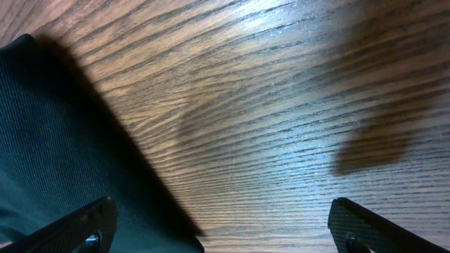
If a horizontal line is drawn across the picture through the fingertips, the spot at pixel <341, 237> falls below it.
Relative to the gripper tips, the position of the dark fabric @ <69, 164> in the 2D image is higher.
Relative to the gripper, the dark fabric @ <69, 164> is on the left.
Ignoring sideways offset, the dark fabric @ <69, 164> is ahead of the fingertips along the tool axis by 4.1 centimetres.
